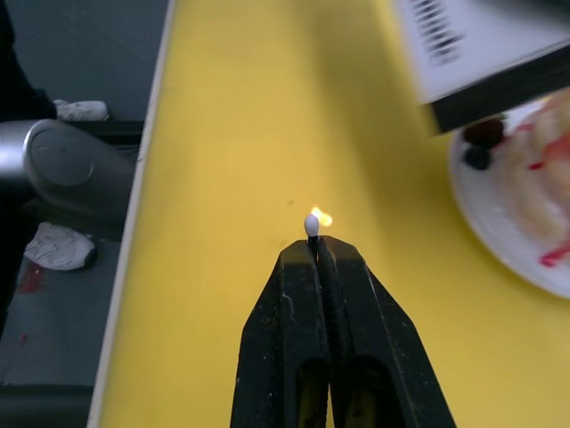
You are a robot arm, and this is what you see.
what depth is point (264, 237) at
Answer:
16.4 centimetres
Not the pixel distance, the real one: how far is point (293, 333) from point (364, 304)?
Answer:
1.5 centimetres
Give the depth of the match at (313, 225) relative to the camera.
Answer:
10.0 centimetres
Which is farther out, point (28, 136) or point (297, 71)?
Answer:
point (28, 136)
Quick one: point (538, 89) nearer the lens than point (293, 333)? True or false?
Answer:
false
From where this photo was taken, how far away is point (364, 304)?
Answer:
6.8 centimetres
